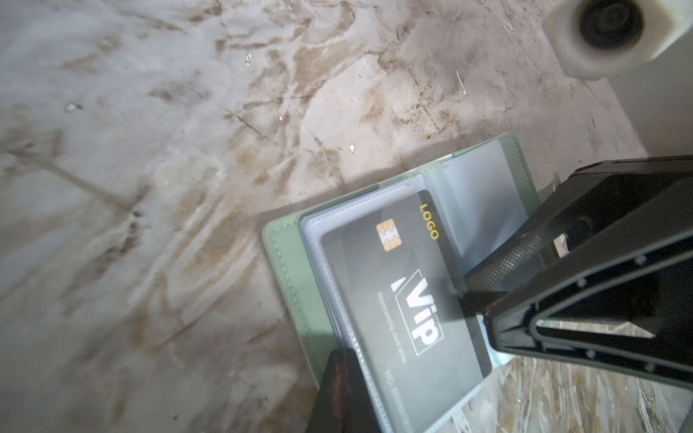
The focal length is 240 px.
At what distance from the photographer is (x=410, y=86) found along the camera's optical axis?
0.150m

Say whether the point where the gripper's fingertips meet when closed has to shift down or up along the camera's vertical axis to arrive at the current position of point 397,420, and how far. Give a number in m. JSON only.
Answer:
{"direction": "down", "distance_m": 0.020}

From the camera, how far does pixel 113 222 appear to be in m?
0.079

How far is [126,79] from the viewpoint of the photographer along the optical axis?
8.7 cm

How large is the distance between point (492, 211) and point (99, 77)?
176 mm

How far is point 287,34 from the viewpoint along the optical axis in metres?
0.119

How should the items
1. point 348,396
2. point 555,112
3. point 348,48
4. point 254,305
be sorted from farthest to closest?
point 555,112 → point 348,48 → point 254,305 → point 348,396

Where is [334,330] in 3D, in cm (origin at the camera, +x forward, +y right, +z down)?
(9.7, -0.3, 3.8)

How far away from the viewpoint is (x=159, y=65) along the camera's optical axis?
0.304 feet

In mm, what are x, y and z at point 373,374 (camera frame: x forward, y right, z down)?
(95, 12, 53)

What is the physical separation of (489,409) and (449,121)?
0.159 meters

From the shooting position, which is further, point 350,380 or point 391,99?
point 391,99

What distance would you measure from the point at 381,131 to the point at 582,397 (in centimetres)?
21.6

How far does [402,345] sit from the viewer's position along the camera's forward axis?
100mm

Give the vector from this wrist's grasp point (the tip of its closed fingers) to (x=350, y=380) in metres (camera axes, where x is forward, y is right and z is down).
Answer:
(-0.017, 0.003, -0.006)

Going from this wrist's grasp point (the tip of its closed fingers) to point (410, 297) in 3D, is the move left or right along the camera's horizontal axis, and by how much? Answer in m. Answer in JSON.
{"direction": "right", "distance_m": 0.030}

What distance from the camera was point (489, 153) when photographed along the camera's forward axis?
136 millimetres

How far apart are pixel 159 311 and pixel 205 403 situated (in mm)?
32

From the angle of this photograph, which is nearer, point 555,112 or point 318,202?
point 318,202

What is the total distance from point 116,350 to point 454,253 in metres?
0.132

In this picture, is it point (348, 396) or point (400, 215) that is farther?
point (400, 215)

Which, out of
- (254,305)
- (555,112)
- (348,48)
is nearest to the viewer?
(254,305)

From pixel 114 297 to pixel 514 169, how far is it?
0.624 feet

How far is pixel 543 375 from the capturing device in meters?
0.154

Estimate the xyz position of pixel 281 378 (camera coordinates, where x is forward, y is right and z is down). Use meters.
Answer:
(0.091, -0.022, 0.052)

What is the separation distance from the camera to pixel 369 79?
136 mm

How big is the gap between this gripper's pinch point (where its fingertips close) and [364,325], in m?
0.018
